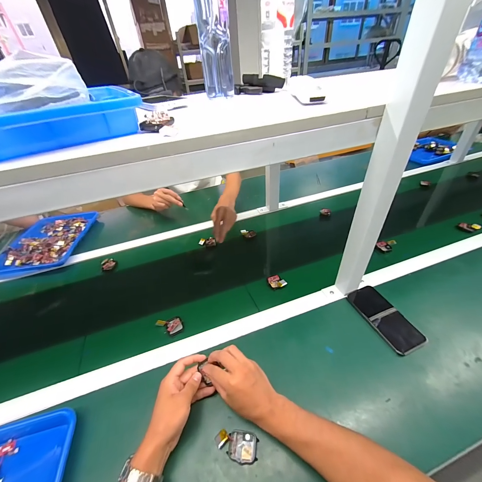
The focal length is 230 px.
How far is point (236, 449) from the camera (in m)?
0.36
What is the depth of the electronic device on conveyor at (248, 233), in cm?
79.2
